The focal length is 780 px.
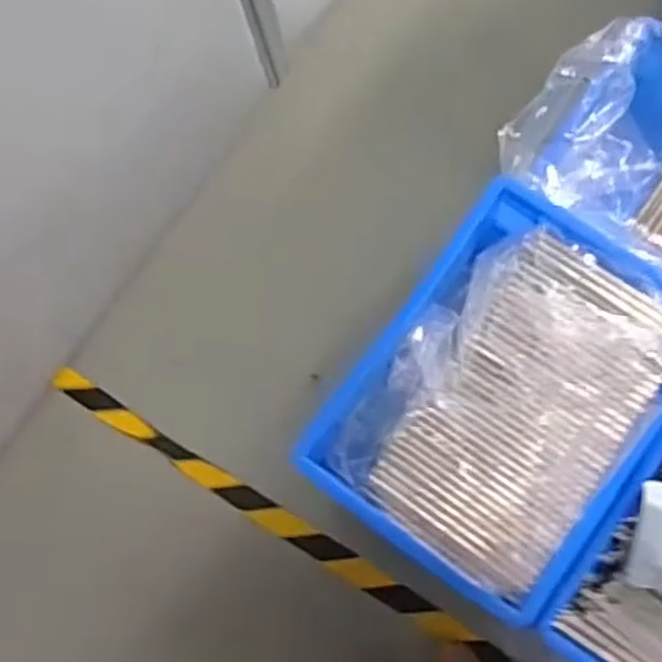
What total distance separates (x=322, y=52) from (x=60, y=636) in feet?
3.96

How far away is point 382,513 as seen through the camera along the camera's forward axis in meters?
0.84

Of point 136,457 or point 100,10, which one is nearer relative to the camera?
point 100,10

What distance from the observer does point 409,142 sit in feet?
5.80

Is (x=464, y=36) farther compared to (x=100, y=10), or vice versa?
(x=464, y=36)

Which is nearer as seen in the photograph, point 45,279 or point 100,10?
point 100,10

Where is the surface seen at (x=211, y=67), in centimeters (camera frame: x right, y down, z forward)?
(-19.8, -44.3, 137.7)

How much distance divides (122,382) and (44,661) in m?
0.50

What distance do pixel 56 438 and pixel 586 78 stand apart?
3.295 feet

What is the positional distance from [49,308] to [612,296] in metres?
0.96

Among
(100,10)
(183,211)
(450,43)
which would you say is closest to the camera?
(100,10)

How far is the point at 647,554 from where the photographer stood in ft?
2.82

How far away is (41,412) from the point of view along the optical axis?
4.472 ft

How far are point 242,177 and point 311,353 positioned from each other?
380 millimetres

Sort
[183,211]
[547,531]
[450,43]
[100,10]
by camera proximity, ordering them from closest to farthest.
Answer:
[547,531] < [100,10] < [183,211] < [450,43]

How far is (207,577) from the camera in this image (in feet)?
4.51

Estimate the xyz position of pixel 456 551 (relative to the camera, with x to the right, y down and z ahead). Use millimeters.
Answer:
(134, 236, 811)

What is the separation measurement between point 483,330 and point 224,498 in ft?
2.24

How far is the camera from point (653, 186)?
3.588ft

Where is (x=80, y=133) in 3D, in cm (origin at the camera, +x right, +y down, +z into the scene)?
(-38.7, -30.5, 128.0)

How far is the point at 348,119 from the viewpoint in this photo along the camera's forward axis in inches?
66.60

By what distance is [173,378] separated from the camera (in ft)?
5.10

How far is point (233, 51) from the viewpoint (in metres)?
1.38
